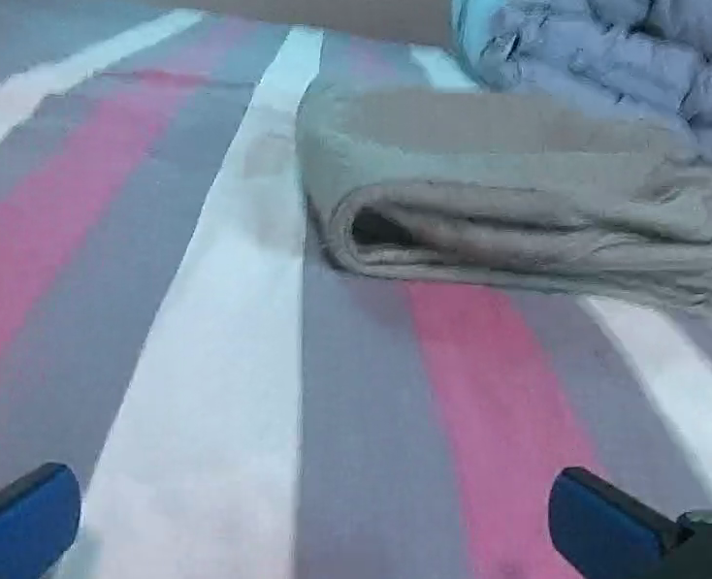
For this photo, is the striped bedsheet at (161,362) or the grey-beige pants at (515,197) closer to the camera? It's the striped bedsheet.
In this picture, how far from the camera is the spot at (587,395)? Round it. The spot at (587,395) sits about 0.26 metres away.
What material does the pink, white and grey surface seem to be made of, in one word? Fabric
What's the length of the vector from the spot at (445,332) to the folded blue-grey duvet at (646,51)? Round it. Just about 0.71 metres.
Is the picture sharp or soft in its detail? Soft and slightly blurry
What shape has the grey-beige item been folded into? It is folded into a flat, roughly rectangular bundle with a rounded edge.
